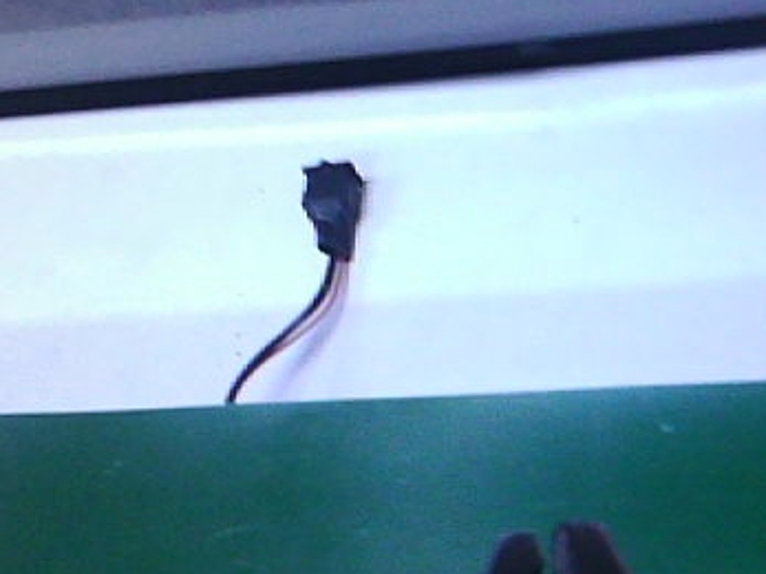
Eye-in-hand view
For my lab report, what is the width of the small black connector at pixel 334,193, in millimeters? 21
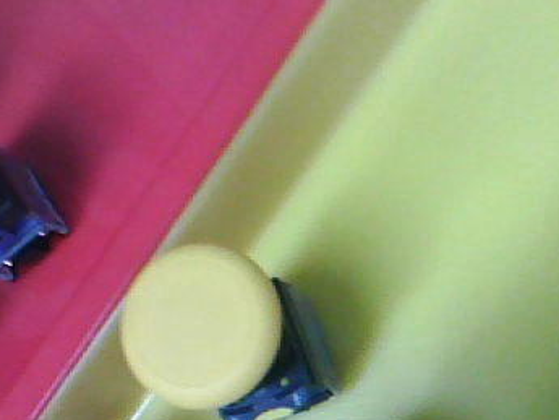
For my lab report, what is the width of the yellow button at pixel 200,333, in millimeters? 38
